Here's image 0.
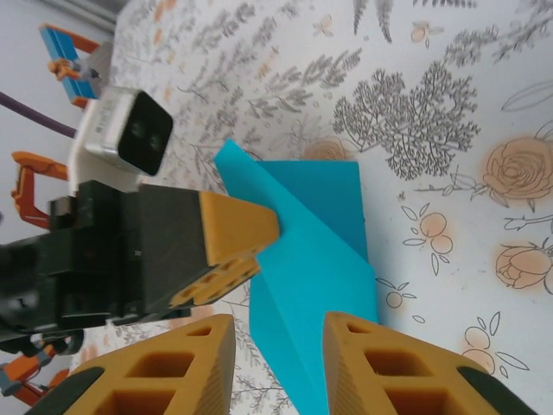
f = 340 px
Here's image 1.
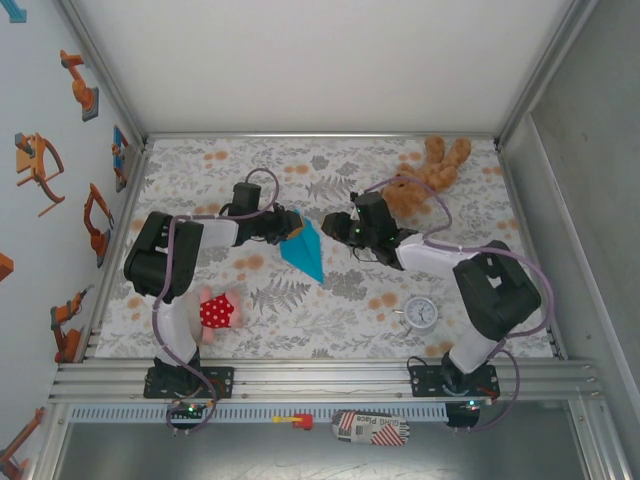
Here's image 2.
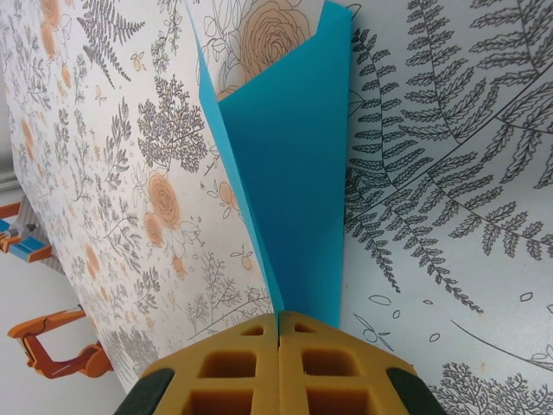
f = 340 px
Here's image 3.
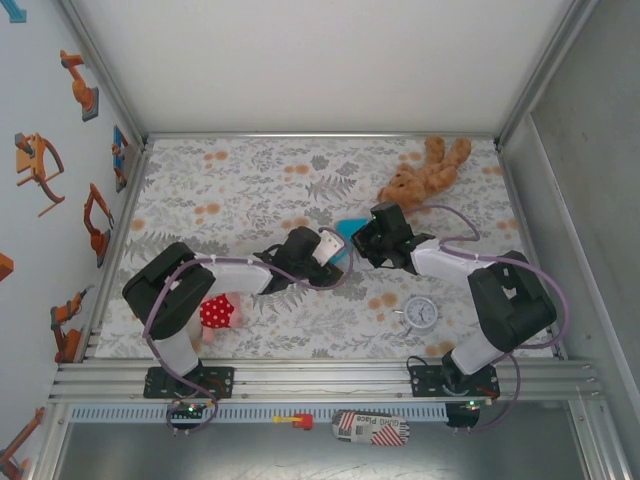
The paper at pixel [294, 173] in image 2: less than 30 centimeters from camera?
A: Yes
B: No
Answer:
A
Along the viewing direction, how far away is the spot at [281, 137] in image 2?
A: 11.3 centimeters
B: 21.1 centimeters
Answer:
A
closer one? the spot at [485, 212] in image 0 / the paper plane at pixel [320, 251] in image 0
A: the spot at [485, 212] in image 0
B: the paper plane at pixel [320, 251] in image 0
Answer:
A
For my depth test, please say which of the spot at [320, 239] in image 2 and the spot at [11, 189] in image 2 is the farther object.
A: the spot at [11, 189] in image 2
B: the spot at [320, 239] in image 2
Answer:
A
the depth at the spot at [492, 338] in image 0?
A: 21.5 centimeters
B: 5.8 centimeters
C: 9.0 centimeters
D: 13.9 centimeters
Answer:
D
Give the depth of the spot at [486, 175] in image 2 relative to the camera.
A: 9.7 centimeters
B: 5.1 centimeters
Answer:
A
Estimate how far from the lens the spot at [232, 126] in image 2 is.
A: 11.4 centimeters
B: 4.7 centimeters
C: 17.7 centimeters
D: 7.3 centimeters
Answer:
A
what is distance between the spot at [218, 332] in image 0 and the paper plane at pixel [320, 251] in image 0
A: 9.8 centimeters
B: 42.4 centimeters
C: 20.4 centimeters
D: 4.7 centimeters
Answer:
A
